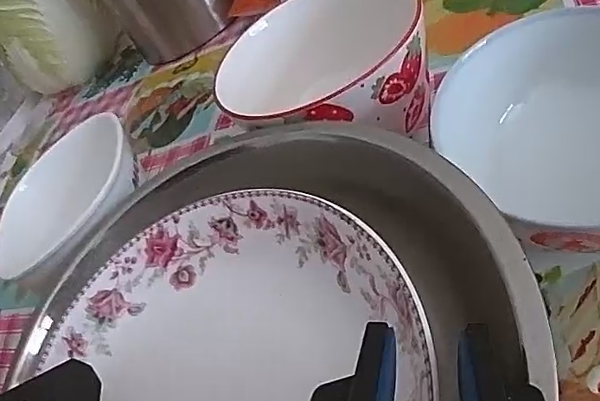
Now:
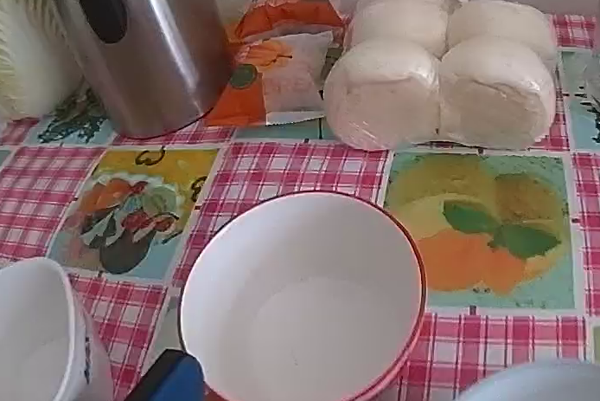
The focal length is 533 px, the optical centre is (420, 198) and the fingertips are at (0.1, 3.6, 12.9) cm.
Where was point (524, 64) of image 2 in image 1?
out of view
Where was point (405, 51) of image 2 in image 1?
out of view
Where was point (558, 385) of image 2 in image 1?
[562, 29]
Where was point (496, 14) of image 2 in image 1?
out of view
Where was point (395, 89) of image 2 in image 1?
out of view
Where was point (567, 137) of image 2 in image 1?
out of view
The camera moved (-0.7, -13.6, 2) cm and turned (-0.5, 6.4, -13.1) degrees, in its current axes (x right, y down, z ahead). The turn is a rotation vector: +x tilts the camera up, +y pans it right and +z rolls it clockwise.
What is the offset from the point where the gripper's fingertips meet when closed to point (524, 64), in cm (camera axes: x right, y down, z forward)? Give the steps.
Match in image 1: out of view, so can't triangulate
Estimated depth ≈ 30.6 cm
Right of the camera ≈ 6.2 cm
Down from the camera ≈ -8.0 cm
From the fingertips = (right, down, depth) − fingertips = (6.2, -8.0, 30.6) − (0.1, 3.6, 12.9) = (6.1, -11.6, 17.7) cm
Between the fingers? no
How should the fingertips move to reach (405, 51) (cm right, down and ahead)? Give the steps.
Match in image 1: out of view, so can't triangulate
Estimated depth ≈ 31.3 cm
Right of the camera ≈ -0.9 cm
Down from the camera ≈ -8.8 cm
From the fingertips = (right, down, depth) − fingertips = (-0.9, -8.8, 31.3) − (0.1, 3.6, 12.9) = (-1.0, -12.4, 18.4) cm
Between the fingers? no
